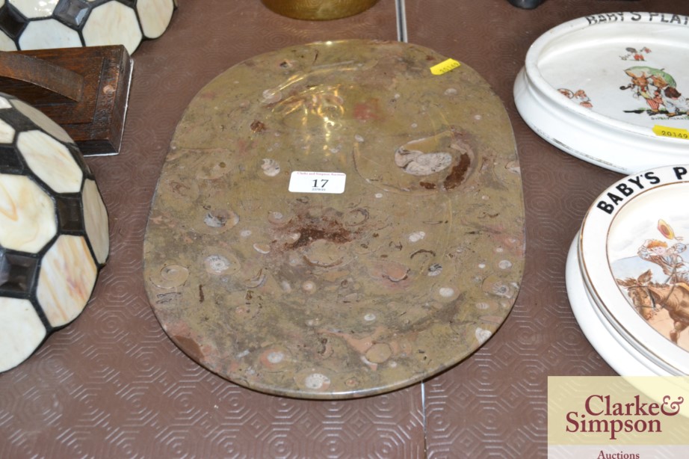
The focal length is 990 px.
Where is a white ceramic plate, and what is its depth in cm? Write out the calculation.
Position in the image: (641, 261)
Edges: (634, 176), (650, 358)
Size in the image = sqrt((650 - 634)**2 + (358 - 176)**2) = 183 px
Physical size ~ 12.0 cm
Distance from the camera = focal length * physical size / size in the image = 990 * 12.0 / 183 = 64.9 cm
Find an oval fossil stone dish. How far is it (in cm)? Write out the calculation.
Position in the image: (338, 220)
Edges: (153, 306), (512, 136)
Size in the image = sqrt((512 - 153)**2 + (306 - 136)**2) = 397 px
Physical size ~ 26.8 cm
Distance from the camera = focal length * physical size / size in the image = 990 * 26.8 / 397 = 66.8 cm
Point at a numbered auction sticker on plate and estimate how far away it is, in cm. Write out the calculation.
Position in the image: (317, 182)
Edges: (289, 182), (344, 182)
Size in the image = 344 - 289 = 55 px
Physical size ~ 3.8 cm
Distance from the camera = focal length * physical size / size in the image = 990 * 3.8 / 55 = 68.4 cm
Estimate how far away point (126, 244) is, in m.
0.701
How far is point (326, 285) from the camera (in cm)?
64.2
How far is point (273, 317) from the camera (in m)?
0.624
